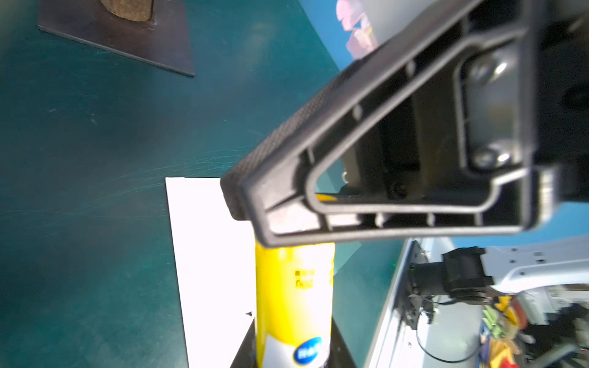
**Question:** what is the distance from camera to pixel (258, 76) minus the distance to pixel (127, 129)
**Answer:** About 14.0 centimeters.

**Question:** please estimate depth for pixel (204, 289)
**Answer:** About 21.6 centimeters.

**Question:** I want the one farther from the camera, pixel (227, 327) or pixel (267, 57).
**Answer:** Pixel (267, 57).

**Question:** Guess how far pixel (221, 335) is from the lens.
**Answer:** About 21.2 centimeters.

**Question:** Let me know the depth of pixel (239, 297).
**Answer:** About 23.3 centimeters.

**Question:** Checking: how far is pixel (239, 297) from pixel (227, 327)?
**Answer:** About 2.9 centimeters.

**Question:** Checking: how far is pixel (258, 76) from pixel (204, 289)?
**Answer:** About 32.1 centimeters.

